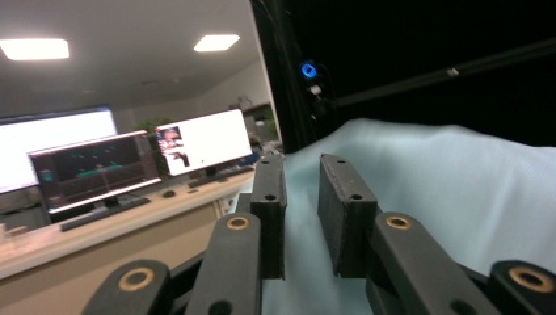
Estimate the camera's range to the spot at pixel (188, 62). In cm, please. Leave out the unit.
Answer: 511.2
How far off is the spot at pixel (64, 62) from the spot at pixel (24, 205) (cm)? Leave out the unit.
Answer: 220.6
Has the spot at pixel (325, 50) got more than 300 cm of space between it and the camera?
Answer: No.
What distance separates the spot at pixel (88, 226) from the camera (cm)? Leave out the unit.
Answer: 146.2
